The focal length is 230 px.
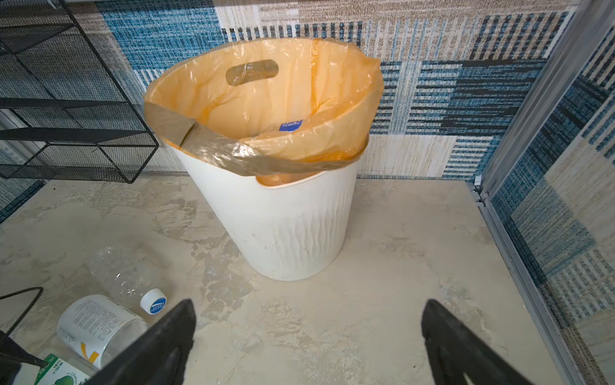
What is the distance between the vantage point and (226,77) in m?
0.370

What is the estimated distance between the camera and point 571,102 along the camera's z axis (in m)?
0.362

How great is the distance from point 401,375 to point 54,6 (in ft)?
2.456

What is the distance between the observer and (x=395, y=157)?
543mm

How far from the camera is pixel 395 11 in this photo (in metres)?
0.358

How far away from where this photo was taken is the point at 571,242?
1.199 ft

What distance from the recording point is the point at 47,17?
392mm

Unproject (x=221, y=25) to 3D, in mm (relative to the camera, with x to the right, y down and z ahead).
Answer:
(-150, -273, 400)

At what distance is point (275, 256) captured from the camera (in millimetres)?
346

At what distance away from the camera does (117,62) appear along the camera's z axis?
1.532 ft

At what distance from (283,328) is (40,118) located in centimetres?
74.0

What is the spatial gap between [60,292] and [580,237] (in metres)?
0.889

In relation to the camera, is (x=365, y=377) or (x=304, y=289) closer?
(x=365, y=377)

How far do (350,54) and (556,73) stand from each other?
13.90 inches

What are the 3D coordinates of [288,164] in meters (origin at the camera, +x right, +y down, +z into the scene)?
(-0.017, -0.023, 0.201)

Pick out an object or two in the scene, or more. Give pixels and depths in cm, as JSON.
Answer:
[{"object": "bin", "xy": [290, 233], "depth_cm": 30.0}]

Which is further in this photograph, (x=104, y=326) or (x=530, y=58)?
(x=530, y=58)

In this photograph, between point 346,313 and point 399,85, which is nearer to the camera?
point 346,313
